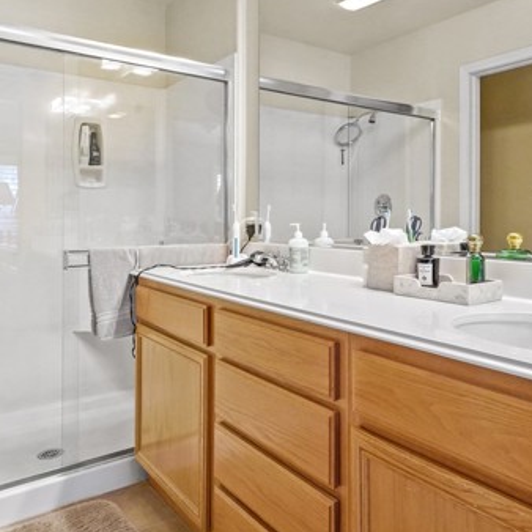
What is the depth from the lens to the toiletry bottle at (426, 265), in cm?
128.5
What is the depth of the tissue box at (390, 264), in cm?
143.1
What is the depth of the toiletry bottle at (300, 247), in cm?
189.3
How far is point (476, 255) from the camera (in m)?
1.240
